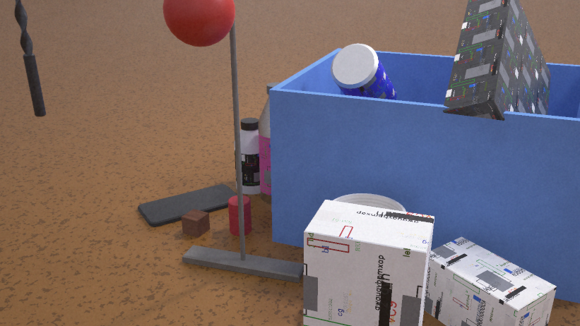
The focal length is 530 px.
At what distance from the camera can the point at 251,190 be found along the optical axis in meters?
0.880

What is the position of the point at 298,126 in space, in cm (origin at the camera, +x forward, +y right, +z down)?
(66.2, 1.1, -4.6)

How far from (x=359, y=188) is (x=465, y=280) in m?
0.179

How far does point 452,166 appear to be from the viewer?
1.992 feet

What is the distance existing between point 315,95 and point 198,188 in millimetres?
351

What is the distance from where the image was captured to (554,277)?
61.0 cm

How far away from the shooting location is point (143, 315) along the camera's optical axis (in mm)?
599

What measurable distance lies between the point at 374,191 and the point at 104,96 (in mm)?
1027

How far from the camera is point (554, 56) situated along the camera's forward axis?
1.949 meters

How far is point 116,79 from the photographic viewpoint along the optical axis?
1.629 meters

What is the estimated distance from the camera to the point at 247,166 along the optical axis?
0.864 meters

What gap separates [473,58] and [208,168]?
0.538 m

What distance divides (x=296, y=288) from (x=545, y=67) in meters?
0.462

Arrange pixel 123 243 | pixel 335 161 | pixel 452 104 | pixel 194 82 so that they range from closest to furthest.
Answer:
pixel 452 104, pixel 335 161, pixel 123 243, pixel 194 82

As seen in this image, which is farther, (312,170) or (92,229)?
(92,229)

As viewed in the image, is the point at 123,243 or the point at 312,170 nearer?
the point at 312,170

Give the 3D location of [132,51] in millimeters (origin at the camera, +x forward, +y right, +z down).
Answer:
(2037, -607, -429)

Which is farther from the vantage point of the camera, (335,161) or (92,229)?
(92,229)

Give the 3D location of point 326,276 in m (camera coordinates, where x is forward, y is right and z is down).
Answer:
(0.459, 0.032, 0.099)

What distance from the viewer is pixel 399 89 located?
0.892 meters

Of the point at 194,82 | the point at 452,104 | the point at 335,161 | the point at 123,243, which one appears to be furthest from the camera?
the point at 194,82

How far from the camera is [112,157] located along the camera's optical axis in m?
1.040

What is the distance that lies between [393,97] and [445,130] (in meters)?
0.185
